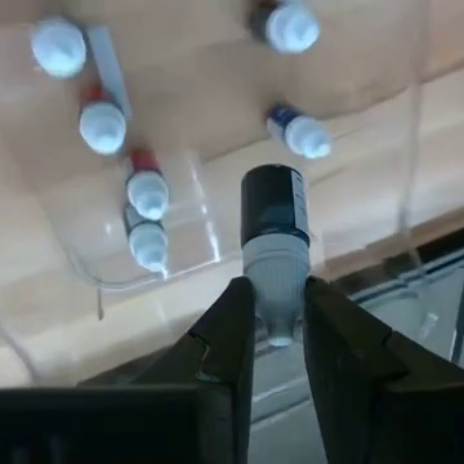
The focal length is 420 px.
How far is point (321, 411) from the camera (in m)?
0.086
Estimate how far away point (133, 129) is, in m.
0.209
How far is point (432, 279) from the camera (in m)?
0.328
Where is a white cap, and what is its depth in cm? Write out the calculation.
Position in the image: (57, 38)
Opposite edges: (32, 48), (85, 48)
Size in the image = 85 - 32 = 53 px
Actual size ~ 1.8 cm
Depth = focal length * actual size / size in the image = 420 * 1.8 / 53 = 14.3 cm
